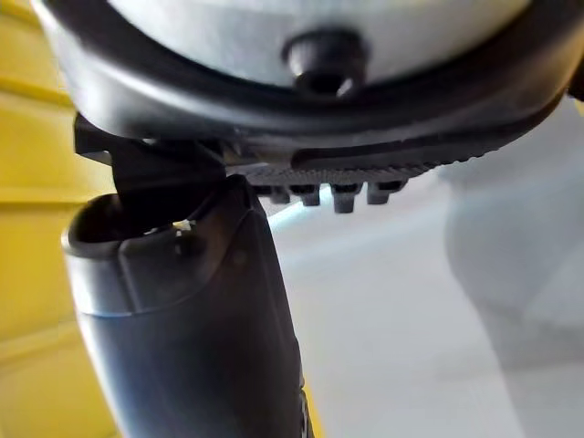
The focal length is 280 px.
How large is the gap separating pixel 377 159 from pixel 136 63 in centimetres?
5.3

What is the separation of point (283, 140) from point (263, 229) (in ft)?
0.072

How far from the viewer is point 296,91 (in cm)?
6.0

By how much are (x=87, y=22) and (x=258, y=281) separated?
0.061m

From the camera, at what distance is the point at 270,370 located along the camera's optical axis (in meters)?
0.066

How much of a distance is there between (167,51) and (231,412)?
3.11 inches

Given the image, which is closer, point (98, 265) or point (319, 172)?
point (98, 265)

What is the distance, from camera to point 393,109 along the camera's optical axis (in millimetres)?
56

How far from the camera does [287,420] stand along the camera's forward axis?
0.069 m

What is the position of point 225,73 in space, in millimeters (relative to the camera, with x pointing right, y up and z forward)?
(-16, 33, 61)

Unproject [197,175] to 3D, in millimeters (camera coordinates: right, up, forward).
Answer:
(-22, 10, 60)

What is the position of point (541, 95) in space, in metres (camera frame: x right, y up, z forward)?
(0.044, 0.023, 0.050)

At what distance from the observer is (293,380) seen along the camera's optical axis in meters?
0.072

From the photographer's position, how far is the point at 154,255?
0.052 meters

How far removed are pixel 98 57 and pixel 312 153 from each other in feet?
0.149

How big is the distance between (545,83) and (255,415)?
0.288 feet

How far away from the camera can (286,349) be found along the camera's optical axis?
0.233 feet

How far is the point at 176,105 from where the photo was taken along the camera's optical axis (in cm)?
5.5

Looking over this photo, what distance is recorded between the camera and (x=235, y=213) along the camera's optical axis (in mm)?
62
